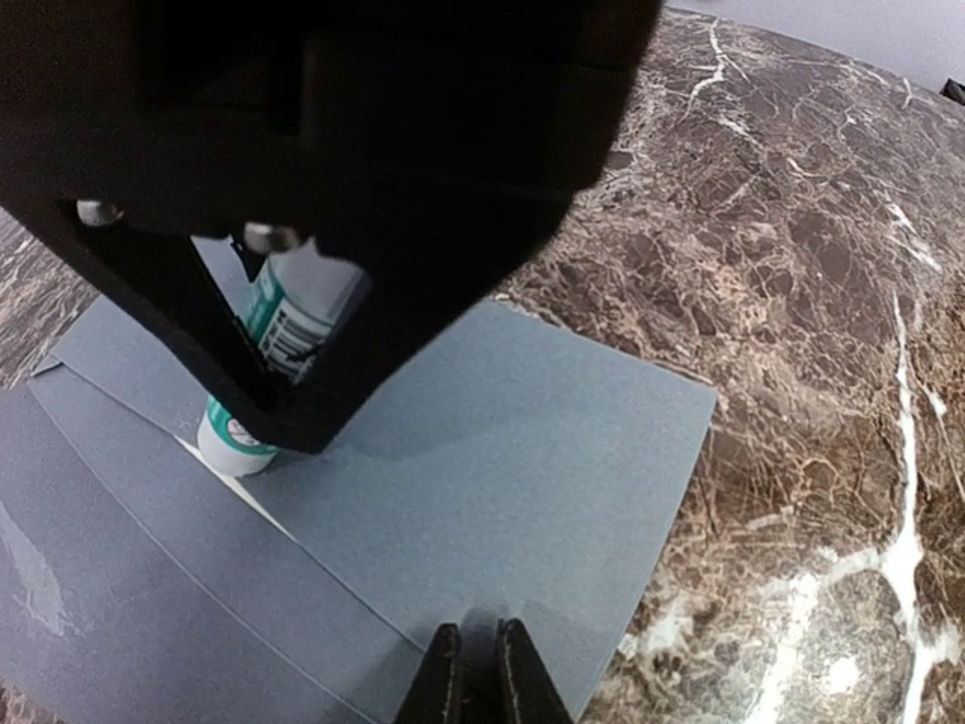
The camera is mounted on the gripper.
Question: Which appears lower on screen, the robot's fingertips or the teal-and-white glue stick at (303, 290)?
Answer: The robot's fingertips are lower in the photo.

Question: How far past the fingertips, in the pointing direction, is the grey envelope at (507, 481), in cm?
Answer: Close to 3.4 cm.

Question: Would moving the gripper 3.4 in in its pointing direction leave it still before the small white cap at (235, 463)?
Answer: Nope.

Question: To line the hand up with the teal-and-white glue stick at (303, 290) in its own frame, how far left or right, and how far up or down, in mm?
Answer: You'd move 26 mm left and 68 mm up.

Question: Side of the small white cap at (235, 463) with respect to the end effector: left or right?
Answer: Confirmed: left.

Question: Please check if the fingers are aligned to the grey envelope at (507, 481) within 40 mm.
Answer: Yep.

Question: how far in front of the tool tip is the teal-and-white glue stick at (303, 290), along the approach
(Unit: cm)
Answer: Still 0.5 cm.

